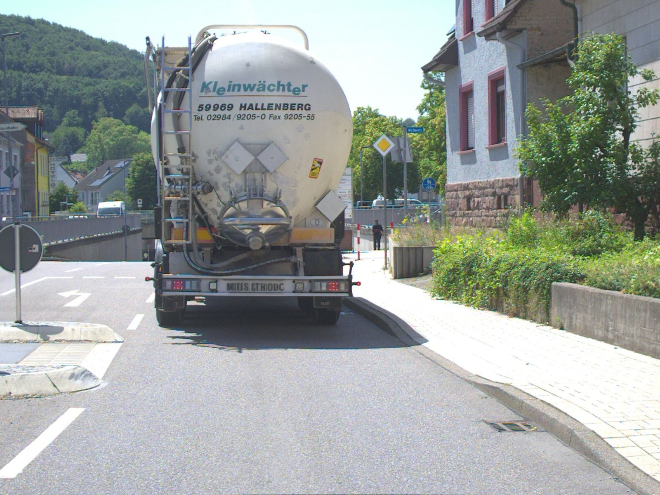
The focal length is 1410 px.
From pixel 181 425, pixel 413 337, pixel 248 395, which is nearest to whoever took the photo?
pixel 181 425

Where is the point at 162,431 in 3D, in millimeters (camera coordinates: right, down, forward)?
(-1169, 1273, 9854)

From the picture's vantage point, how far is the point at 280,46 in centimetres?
1698

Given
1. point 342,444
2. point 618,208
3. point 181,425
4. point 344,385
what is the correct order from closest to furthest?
point 342,444 < point 181,425 < point 344,385 < point 618,208

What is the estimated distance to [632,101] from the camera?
832 inches

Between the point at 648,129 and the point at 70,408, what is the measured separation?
1350 cm

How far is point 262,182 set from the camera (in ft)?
54.8

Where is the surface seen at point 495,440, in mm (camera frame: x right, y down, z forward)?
(1131, 1310, 9672)

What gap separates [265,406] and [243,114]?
614 centimetres

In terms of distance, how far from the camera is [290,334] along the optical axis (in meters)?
18.0

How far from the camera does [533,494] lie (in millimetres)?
7754

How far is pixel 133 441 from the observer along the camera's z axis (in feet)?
30.9

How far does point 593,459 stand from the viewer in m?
8.83

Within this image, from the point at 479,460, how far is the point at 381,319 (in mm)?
11744

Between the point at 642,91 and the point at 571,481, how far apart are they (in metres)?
14.0

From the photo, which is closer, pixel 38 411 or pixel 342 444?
pixel 342 444

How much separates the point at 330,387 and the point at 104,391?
196cm

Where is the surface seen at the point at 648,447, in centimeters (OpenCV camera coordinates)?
(199, 124, 882)

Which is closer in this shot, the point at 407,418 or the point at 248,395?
the point at 407,418

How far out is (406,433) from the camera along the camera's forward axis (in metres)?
10.0

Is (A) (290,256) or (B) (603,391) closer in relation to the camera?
(B) (603,391)

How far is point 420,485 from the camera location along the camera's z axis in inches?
315

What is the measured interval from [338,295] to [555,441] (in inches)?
293
